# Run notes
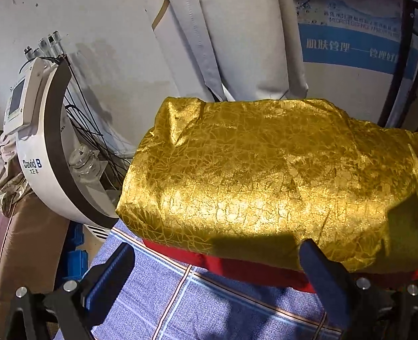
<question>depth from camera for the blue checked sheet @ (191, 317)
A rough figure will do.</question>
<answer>approx. 0.37 m</answer>
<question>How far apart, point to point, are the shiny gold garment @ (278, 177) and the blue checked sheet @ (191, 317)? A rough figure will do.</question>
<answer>approx. 0.37 m</answer>
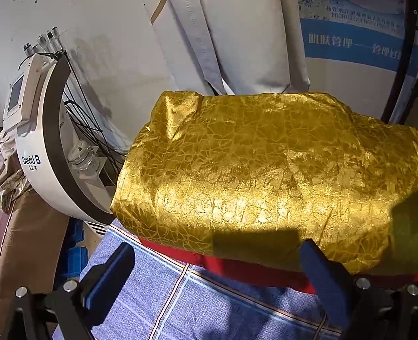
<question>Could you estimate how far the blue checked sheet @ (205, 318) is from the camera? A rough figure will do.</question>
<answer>approx. 0.36 m</answer>
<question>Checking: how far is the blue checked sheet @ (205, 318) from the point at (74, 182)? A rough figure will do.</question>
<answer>approx. 0.70 m</answer>
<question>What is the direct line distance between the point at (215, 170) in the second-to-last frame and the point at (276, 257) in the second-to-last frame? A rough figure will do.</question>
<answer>approx. 0.13 m</answer>
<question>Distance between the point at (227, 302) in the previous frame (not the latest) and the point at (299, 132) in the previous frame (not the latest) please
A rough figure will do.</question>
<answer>approx. 0.37 m</answer>
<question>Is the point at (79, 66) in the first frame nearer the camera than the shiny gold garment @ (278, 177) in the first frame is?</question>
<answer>no</answer>
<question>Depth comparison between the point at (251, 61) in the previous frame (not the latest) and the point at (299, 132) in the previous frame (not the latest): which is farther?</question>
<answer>the point at (251, 61) in the previous frame (not the latest)</answer>
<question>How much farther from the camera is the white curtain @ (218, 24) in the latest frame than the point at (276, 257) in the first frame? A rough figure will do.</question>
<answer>0.13 m</answer>
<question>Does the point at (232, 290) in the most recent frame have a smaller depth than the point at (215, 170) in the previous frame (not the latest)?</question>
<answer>no</answer>
